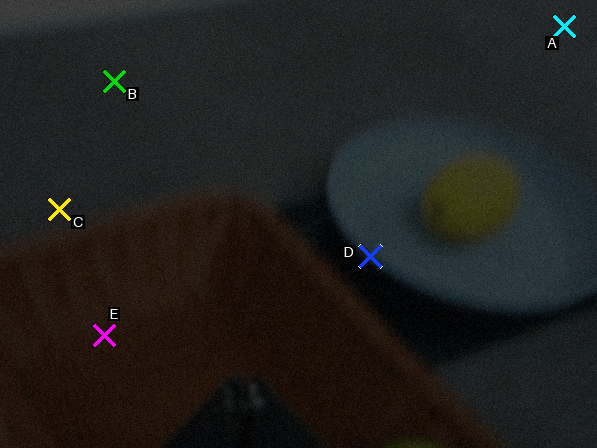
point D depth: 48.3 cm
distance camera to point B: 67.2 cm
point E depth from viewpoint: 41.0 cm
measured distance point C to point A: 63.8 cm
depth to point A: 88.0 cm
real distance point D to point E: 17.9 cm
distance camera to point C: 51.3 cm
